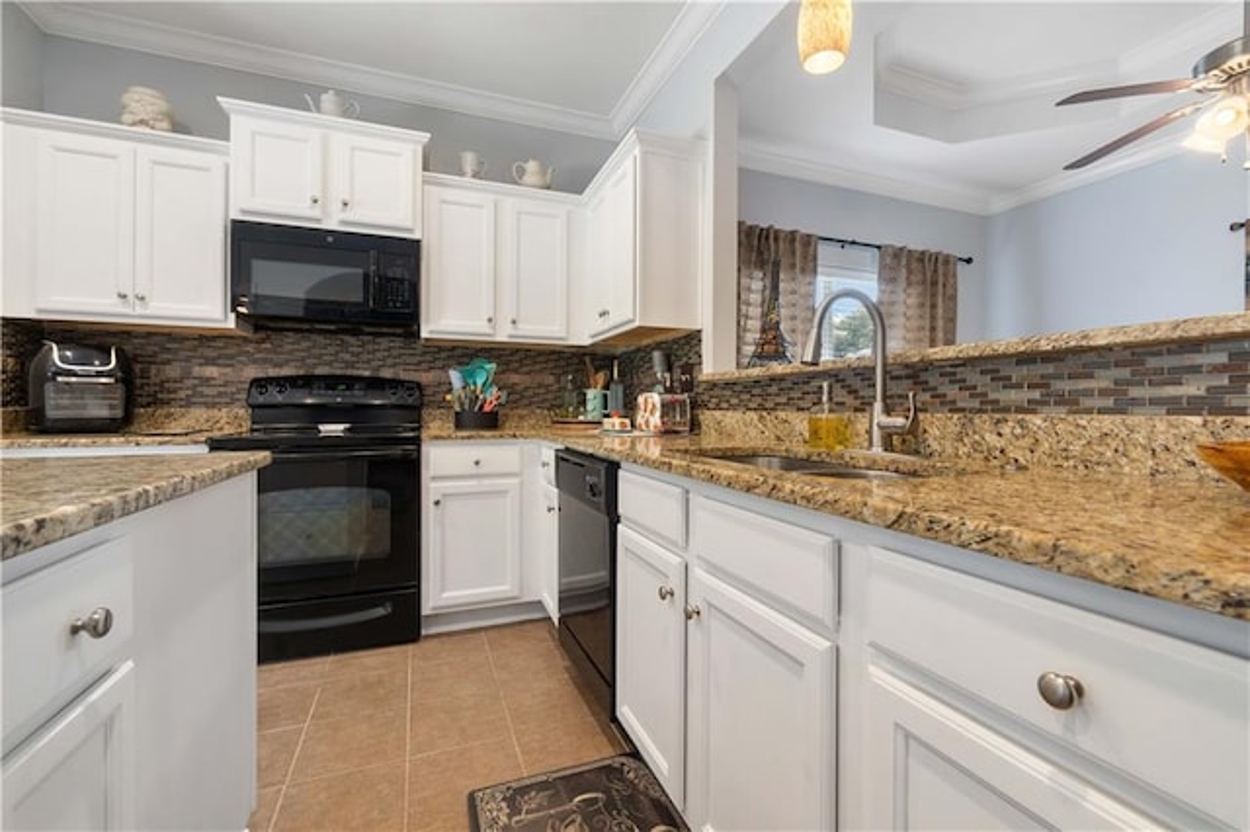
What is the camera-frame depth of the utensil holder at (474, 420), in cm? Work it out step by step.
Edges: (453, 420), (500, 420)
Real size parallel to the image plane ≈ 23.2 cm
Size in pixels = 500 − 453 = 47 px
Focal length ≈ 520 px
Depth = focal length × real size ÷ size in pixels = 520 × 23.2 ÷ 47 = 256.7 cm
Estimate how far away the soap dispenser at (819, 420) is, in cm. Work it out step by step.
Edges: (822, 381), (816, 448)
Real size parallel to the image plane ≈ 19.5 cm
Size in pixels = √((822 − 816)² + (448 − 381)²) = 67 px
Depth = focal length × real size ÷ size in pixels = 520 × 19.5 ÷ 67 = 151.3 cm
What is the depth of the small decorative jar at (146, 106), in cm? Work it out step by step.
Edges: (119, 115), (173, 115)
Real size parallel to the image plane ≈ 23.4 cm
Size in pixels = 173 − 119 = 54 px
Depth = focal length × real size ÷ size in pixels = 520 × 23.4 ÷ 54 = 225.3 cm
